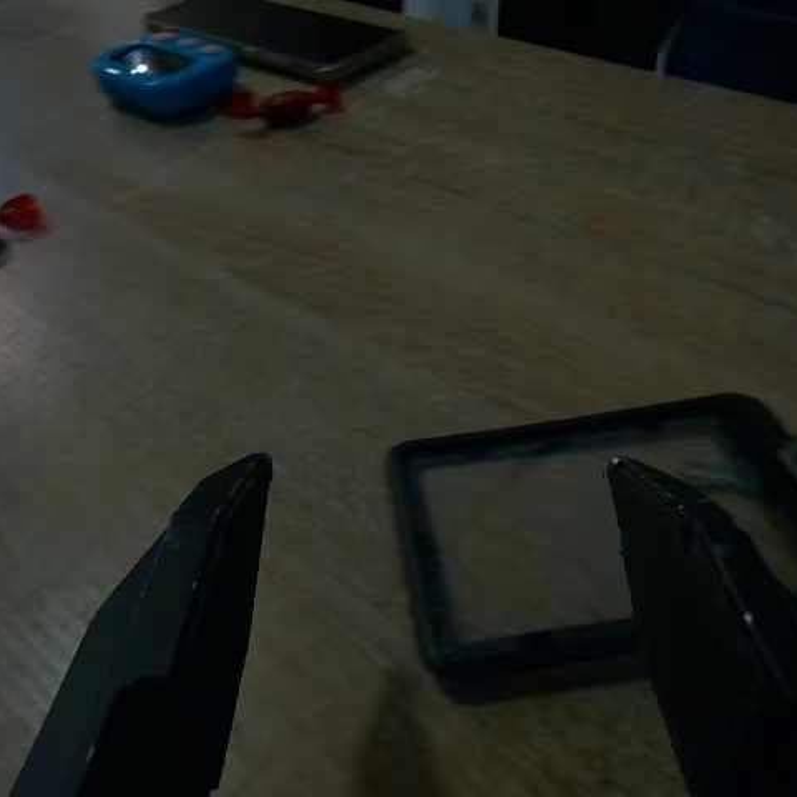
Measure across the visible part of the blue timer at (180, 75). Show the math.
Actual size ≈ 6.9 cm
Opposite edges: (97, 75), (236, 75)
Size in the image = 236 - 97 = 139 px
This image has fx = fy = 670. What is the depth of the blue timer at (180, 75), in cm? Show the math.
Distance = focal length · actual size / size in the image = 670 · 6.9 / 139 = 33.3 cm
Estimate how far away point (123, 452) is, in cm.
18.8
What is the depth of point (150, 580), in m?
0.07
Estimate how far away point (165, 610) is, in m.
0.07
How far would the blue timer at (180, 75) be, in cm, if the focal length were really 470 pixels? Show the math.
Distance = focal length · actual size / size in the image = 470 · 6.9 / 139 = 23.3 cm
